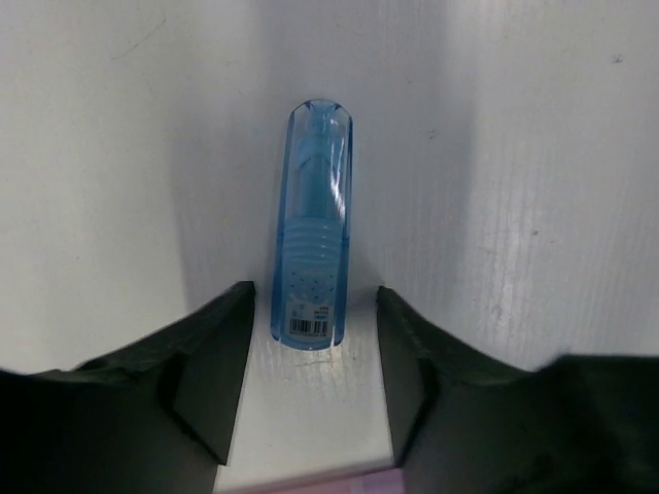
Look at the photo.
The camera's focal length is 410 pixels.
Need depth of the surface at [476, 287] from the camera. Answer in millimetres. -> ~150 millimetres.
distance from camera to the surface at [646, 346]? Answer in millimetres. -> ~156 millimetres.
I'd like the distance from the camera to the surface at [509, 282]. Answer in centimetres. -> ~14.9 centimetres.
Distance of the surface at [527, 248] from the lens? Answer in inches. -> ~5.7 inches.
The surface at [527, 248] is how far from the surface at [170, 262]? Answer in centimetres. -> ~13.0 centimetres.
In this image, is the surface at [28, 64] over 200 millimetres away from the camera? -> No.
